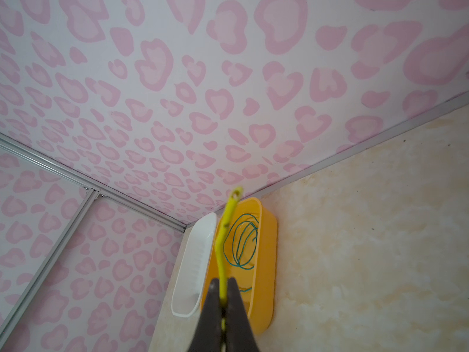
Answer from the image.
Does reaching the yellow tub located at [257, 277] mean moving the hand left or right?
right
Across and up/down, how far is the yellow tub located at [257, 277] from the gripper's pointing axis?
6.4 centimetres to the right, then 20.6 centimetres down
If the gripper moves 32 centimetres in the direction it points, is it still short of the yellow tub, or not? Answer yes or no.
no
